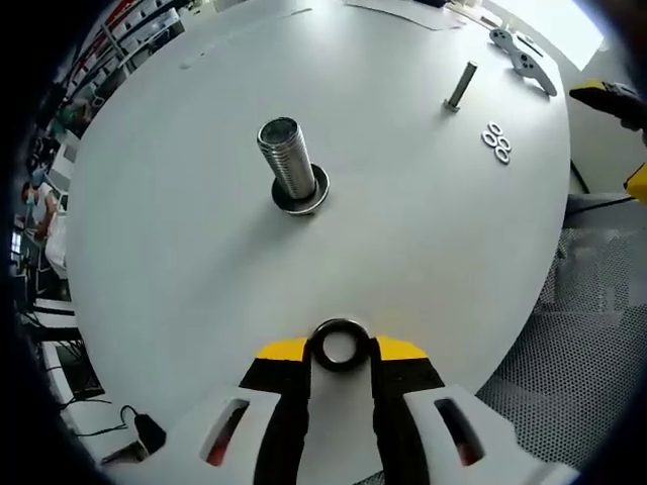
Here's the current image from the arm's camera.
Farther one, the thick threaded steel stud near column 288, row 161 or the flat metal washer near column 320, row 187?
flat metal washer
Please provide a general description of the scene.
A gripper with yellow and black fingertips holds a dark ring above a pale tabletop. Metal bolts and several small rings rest on the surface, along with a grey game controller near the edge. A cluttered room is visible beyond the table.
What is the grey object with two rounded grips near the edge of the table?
A game controller
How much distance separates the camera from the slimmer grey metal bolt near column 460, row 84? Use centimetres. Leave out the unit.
12.7
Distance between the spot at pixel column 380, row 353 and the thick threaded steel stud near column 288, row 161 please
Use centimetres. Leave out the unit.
9.6
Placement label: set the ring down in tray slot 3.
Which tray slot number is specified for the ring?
Slot 3
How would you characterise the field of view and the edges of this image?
The image has a wide, fisheye-like view with dark, rounded corners.
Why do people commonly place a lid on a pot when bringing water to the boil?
A lid retains heat, so the water boils sooner.
